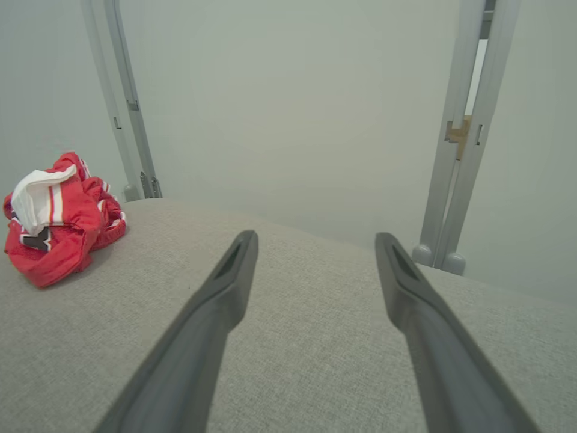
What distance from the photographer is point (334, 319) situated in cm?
27.1

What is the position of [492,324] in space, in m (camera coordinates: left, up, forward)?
(-0.191, -0.101, 0.264)

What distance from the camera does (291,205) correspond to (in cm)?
79.9

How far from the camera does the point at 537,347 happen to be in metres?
0.24

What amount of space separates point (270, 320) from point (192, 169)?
0.81m

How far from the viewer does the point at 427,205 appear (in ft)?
1.95

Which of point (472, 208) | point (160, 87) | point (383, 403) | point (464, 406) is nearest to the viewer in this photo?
point (464, 406)

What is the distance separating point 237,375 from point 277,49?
25.76 inches

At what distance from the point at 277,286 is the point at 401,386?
15.0 cm

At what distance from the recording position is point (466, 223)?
0.57 metres

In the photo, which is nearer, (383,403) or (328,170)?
(383,403)

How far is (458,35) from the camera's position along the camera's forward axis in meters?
0.47

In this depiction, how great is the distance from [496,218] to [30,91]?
3.595 ft

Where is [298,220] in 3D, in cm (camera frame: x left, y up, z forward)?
(-2.9, -1.1, 80.3)

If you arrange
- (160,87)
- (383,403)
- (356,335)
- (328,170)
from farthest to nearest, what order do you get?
(160,87) > (328,170) > (356,335) > (383,403)

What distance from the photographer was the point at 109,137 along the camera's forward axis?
92.4 centimetres

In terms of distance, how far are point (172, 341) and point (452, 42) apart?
59.6 cm

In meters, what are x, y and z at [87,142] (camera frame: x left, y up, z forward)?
(0.579, 0.214, 0.879)

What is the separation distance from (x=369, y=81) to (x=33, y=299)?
0.61 meters

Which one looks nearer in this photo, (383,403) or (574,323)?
(383,403)

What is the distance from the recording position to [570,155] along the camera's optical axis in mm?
435

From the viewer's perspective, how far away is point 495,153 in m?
0.49

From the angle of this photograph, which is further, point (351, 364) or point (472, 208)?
point (472, 208)
